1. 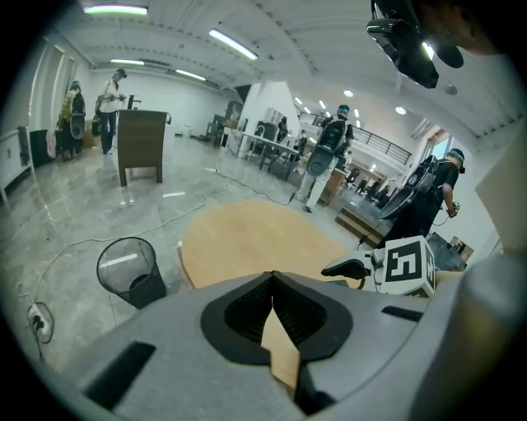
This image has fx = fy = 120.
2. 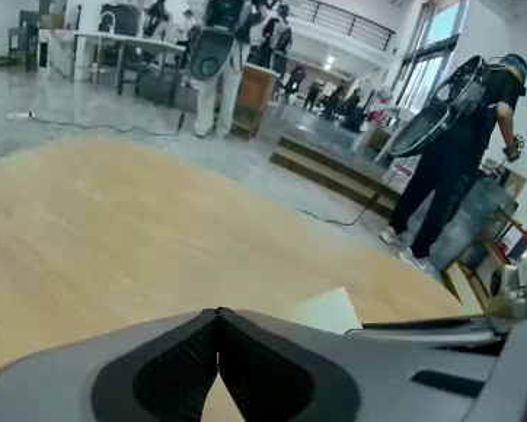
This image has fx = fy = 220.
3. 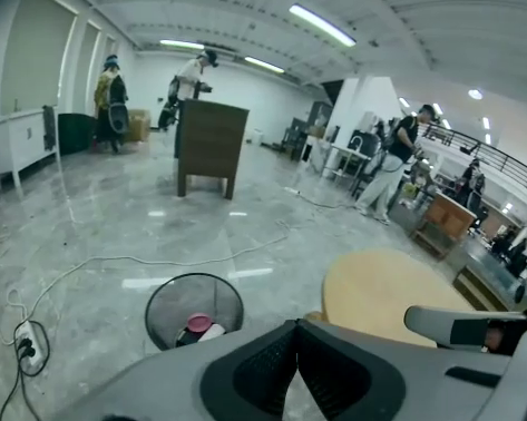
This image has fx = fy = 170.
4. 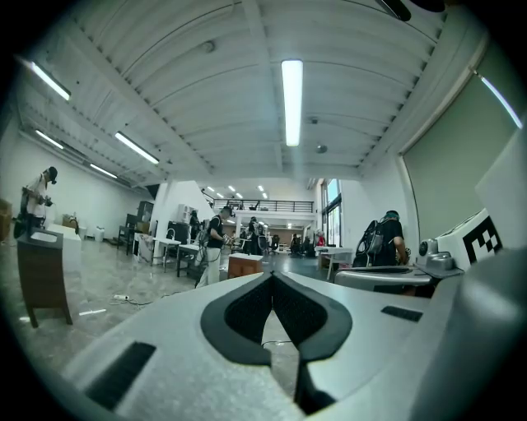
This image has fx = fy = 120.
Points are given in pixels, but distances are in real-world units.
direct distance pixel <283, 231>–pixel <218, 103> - 555.6cm
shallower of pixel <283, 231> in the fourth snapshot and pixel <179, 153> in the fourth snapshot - pixel <179, 153> in the fourth snapshot
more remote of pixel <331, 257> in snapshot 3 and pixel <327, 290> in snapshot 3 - pixel <331, 257> in snapshot 3
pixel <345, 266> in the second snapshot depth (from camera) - 34.9cm
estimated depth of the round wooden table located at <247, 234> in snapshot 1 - 33.8cm
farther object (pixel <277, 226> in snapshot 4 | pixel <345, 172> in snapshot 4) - pixel <277, 226> in snapshot 4
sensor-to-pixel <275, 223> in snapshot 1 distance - 43.2cm
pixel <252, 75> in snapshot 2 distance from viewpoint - 197.7cm
